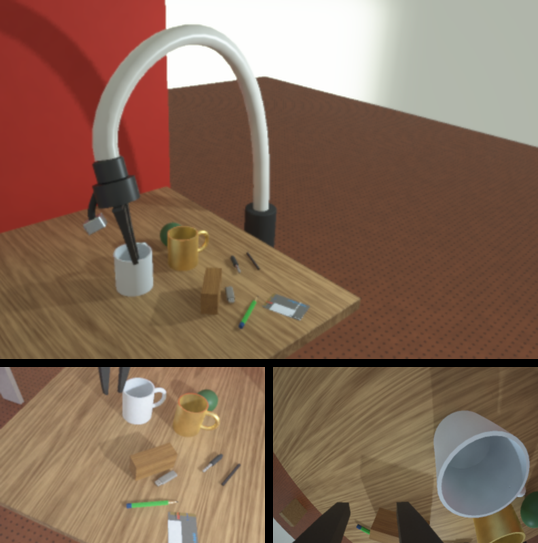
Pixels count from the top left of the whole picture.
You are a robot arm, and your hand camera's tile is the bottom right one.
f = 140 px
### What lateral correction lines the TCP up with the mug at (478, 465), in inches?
right: 4.9 in

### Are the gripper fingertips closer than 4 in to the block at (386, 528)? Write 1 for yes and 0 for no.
0

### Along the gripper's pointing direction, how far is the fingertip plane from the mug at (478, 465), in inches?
approximately 2.8 in

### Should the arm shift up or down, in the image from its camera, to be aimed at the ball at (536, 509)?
down

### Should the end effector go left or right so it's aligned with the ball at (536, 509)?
right

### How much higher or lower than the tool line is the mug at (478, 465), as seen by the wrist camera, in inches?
up: 0.2 in

